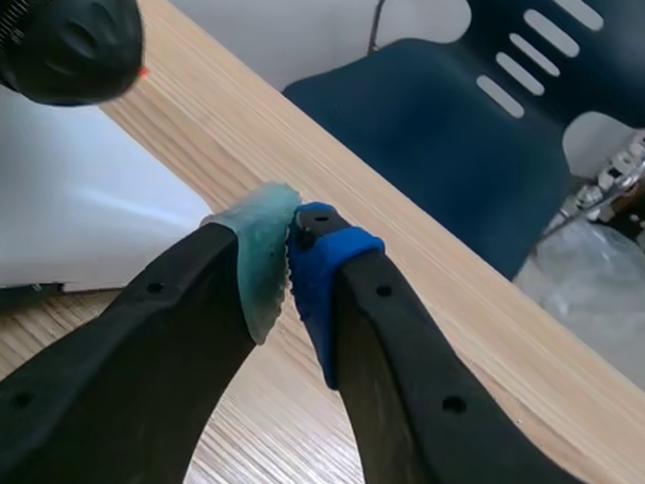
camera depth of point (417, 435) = 6.1 cm.
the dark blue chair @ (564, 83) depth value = 100.2 cm.
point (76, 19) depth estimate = 16.2 cm.
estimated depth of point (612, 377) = 36.2 cm.
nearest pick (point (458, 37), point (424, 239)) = Point (424, 239).
